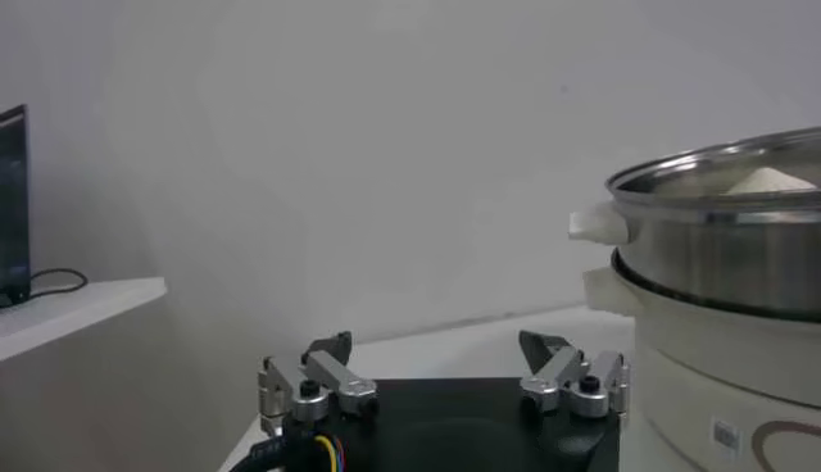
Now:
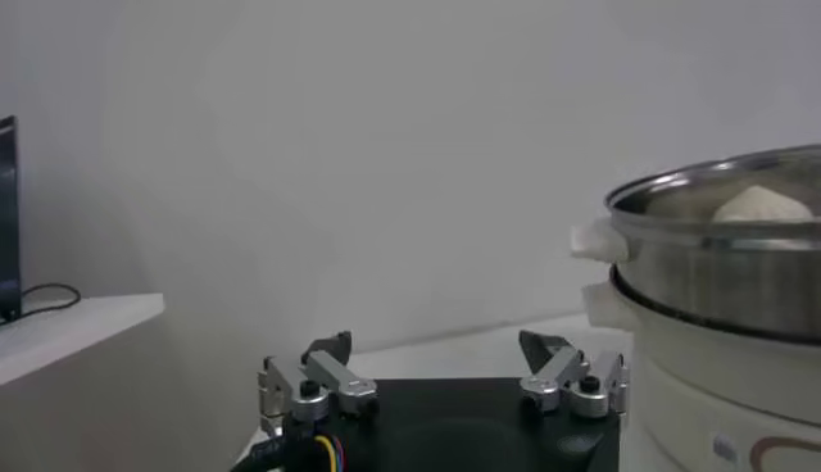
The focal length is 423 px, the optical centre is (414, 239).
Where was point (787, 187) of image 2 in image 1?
[798, 171]
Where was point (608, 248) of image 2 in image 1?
[608, 229]
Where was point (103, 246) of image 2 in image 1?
[110, 234]
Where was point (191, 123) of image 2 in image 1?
[196, 112]
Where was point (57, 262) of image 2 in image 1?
[65, 250]
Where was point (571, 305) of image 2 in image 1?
[572, 298]
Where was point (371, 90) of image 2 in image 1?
[374, 77]
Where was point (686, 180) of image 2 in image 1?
[692, 164]
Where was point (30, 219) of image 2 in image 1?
[39, 208]
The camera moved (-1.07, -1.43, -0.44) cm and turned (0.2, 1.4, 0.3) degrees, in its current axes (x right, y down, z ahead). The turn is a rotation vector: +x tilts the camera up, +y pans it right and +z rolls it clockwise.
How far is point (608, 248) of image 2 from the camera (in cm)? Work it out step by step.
Same point in image 1: (608, 229)
Lens distortion: small
Without the rotation = (608, 229) rotated by (-0.2, -1.4, -0.3) degrees = (596, 230)
Disparity in y = 230 - 248 = -18 px
Pixels from centre = 230 - 239 = -9 px
Depth = (focal length · move down - pixels from centre · move ahead) / disparity = (423 · (-1.43) - (-9) · (-0.44)) / (-18) = (-604.89 - 3.96) / (-18) = -608.85 / (-18) = 33.8 cm
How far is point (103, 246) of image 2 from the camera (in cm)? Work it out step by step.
Same point in image 1: (110, 234)
Lens distortion: small
Without the rotation = (110, 234) rotated by (-0.2, -1.4, -0.3) degrees = (94, 237)
Disparity in x = 94 - 103 = -9 px, too small to triangulate
Estimated depth ≈ 68.9 cm
